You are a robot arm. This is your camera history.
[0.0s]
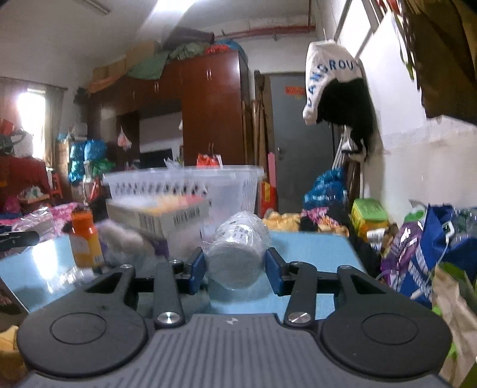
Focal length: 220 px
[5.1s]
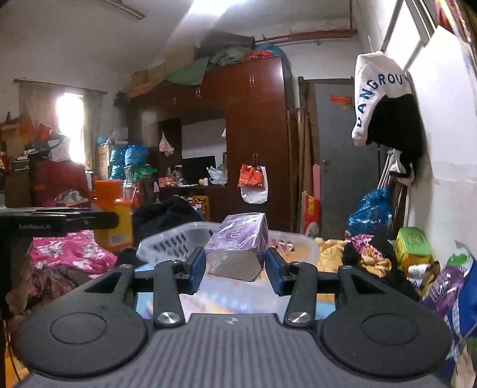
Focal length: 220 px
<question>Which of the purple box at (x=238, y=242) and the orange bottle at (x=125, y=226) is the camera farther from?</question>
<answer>The orange bottle</answer>
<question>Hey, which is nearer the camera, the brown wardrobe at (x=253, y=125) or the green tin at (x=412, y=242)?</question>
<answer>The green tin</answer>
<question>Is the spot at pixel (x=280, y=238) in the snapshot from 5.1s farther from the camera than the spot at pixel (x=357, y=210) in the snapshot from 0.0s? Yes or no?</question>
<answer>No</answer>
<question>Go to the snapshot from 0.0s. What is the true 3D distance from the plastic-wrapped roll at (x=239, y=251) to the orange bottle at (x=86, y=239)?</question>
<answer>0.248 meters</answer>
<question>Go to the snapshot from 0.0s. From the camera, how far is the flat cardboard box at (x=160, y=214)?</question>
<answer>0.195 meters</answer>
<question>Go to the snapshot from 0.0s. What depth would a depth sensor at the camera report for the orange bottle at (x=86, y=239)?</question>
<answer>0.259 meters</answer>
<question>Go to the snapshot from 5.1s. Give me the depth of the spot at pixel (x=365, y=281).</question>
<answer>0.071 meters</answer>
